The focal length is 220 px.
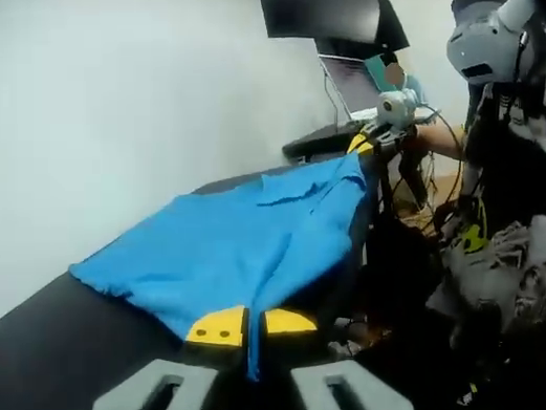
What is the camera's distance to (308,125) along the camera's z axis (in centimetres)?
186.7

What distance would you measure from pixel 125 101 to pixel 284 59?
150.2 cm

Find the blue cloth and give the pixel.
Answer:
(231, 250)

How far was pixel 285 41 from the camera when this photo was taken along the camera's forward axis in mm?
1718

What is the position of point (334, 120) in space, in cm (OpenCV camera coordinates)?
(77.5, -104.1, 252.5)

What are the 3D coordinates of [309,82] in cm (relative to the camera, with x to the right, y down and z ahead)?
(40.2, -127.2, 203.9)

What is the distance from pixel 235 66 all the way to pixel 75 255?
1.24m

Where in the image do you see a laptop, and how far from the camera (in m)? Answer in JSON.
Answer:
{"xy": [351, 71], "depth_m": 0.668}

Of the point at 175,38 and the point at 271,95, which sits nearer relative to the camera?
the point at 175,38

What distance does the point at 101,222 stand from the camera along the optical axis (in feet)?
1.80

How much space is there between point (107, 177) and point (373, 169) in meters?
0.77

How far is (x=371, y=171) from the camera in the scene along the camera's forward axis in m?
0.44

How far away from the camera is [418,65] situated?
1676mm

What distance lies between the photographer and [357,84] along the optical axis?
666 mm

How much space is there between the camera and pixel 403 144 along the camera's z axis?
16.24 inches

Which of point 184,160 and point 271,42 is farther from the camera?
point 271,42

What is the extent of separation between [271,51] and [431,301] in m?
1.86

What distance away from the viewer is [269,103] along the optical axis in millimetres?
1394

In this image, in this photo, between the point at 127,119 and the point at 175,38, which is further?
the point at 175,38

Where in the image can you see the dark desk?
[51, 344]
